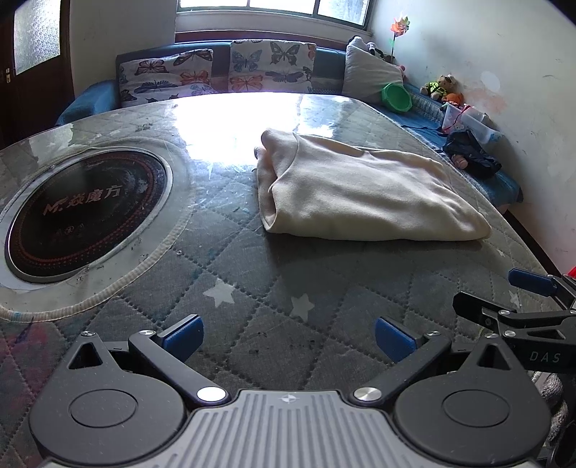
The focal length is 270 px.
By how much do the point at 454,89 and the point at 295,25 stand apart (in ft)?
5.337

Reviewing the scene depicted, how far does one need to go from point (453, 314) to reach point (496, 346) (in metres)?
0.157

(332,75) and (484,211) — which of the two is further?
(332,75)

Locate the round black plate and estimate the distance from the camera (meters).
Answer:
[84, 212], 0.230 meters

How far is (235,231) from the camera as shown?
0.772 ft

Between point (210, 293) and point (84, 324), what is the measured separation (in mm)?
106

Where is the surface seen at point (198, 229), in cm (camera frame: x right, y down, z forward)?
(-8.2, -2.1, 23.0)

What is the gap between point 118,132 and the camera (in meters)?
0.356

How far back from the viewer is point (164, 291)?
7.26 inches

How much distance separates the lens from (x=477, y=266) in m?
0.255

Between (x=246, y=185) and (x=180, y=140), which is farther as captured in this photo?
(x=180, y=140)

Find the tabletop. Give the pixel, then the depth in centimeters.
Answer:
[251, 273], 20.7 centimeters

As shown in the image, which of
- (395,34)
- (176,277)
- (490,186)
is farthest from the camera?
(395,34)

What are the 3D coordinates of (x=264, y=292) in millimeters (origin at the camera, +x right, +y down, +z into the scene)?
(-19, 30, 198)

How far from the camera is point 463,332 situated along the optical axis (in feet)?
0.638

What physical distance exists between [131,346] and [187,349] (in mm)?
35

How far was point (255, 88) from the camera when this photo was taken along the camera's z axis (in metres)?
1.542

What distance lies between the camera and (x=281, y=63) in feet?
4.973

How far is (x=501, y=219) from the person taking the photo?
13.65 inches
